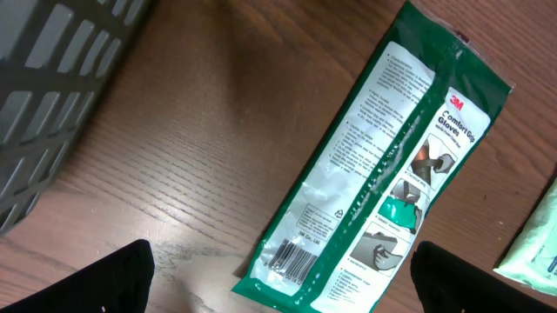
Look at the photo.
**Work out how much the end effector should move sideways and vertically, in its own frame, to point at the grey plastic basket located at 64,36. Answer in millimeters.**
87 millimeters to the left, then 66 millimeters up

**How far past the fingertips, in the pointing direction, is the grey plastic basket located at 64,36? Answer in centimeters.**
roughly 5.2 centimeters

